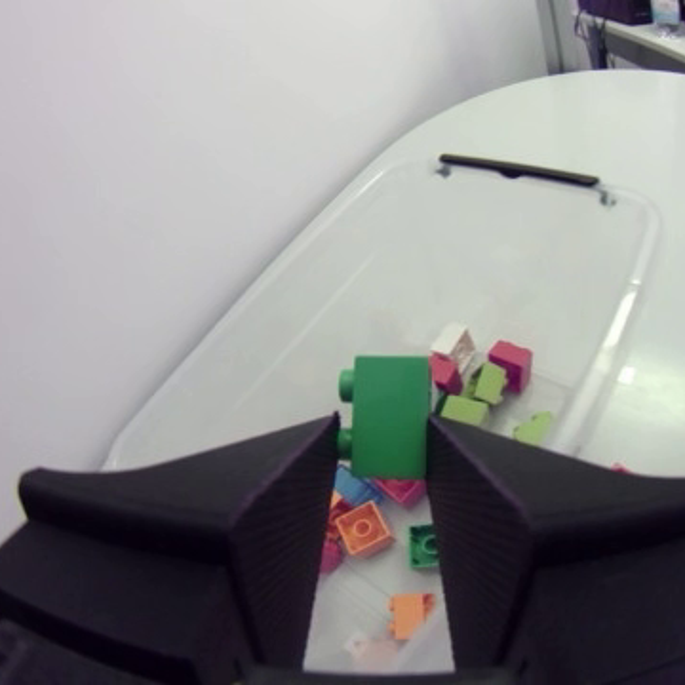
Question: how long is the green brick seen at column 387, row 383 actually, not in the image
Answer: Approximately 1.1 in.

